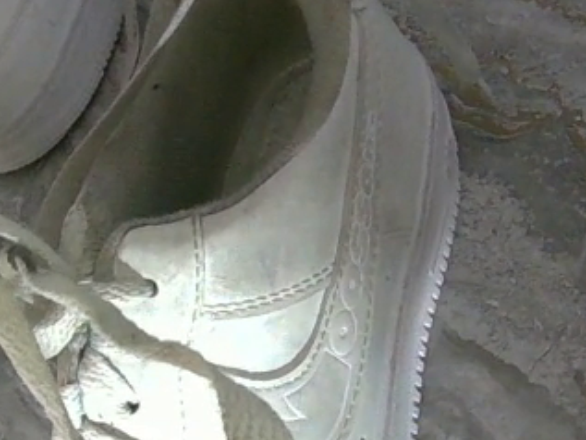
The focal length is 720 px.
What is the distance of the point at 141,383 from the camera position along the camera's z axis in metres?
0.156

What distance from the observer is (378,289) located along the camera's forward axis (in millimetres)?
180

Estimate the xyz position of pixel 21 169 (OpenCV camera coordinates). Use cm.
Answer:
(-12.7, -2.3, 33.8)

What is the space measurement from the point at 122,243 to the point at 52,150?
0.660ft

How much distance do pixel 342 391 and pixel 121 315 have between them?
0.191ft

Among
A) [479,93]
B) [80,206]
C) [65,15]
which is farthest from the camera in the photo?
[65,15]

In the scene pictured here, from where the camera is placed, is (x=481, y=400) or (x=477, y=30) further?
(x=477, y=30)

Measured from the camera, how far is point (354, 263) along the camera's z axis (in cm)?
17.4

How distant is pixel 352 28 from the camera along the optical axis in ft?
0.579

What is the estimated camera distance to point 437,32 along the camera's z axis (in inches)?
10.91

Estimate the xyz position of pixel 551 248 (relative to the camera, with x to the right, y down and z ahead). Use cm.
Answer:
(8.1, 0.9, 22.4)

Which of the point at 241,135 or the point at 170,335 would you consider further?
the point at 241,135

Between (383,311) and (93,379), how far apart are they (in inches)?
2.91

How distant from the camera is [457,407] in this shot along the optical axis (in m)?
0.214

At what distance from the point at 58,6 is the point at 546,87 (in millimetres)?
205

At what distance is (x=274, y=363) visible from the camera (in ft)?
0.545

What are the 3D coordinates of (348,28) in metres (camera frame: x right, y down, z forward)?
(0.013, -0.045, 0.176)

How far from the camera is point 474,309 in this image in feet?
0.740

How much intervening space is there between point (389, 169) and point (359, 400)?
5.9 cm

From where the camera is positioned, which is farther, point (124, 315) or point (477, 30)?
point (477, 30)

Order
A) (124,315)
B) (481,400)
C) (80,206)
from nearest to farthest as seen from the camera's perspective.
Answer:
(124,315), (80,206), (481,400)

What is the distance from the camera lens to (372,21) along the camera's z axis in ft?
0.608

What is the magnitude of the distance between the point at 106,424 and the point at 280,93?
0.133m
